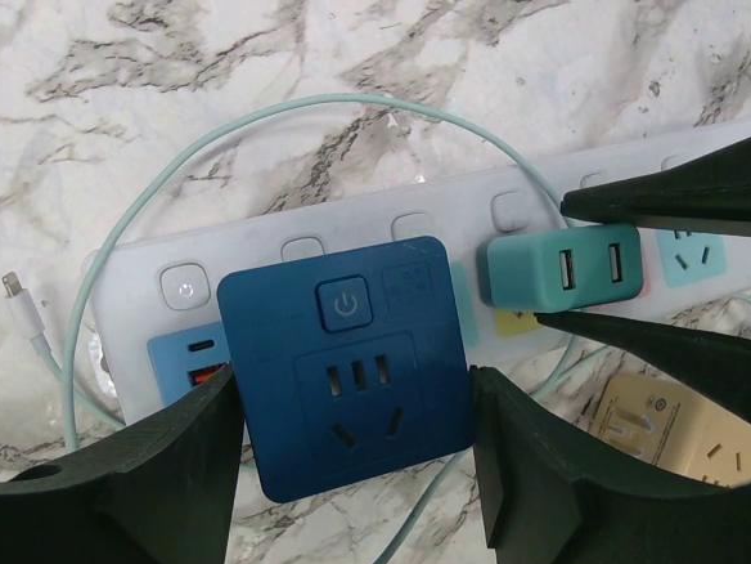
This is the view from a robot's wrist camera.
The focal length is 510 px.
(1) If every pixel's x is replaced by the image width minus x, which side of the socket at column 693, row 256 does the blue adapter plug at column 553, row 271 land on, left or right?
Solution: Right.
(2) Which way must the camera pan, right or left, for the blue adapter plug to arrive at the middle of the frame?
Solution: Right.
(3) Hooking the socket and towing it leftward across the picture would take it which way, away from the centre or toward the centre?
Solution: Toward the centre.
